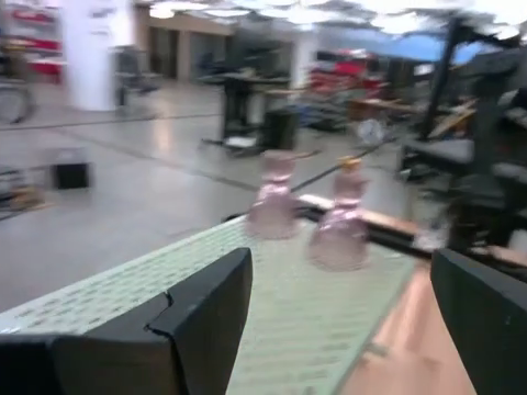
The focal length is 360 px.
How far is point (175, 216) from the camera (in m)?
2.635
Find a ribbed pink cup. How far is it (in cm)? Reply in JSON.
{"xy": [270, 224], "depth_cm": 41.0}
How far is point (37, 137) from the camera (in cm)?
386.8
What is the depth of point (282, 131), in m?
4.647
